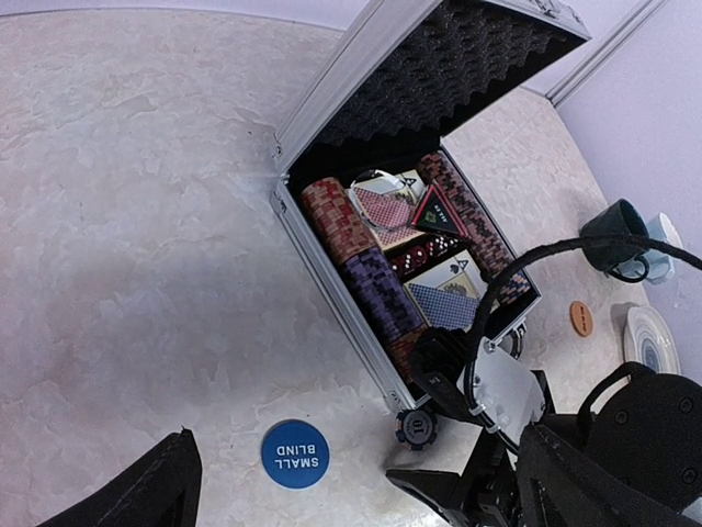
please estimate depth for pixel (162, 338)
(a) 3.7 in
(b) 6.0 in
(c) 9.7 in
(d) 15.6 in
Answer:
(c)
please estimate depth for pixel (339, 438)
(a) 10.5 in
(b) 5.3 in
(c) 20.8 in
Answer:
(a)
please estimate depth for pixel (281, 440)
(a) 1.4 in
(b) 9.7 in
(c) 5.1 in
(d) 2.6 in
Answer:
(b)
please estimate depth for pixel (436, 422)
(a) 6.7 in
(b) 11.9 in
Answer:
(b)
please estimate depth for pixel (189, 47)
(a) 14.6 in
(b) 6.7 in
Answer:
(a)
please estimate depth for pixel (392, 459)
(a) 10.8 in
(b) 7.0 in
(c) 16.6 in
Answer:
(a)
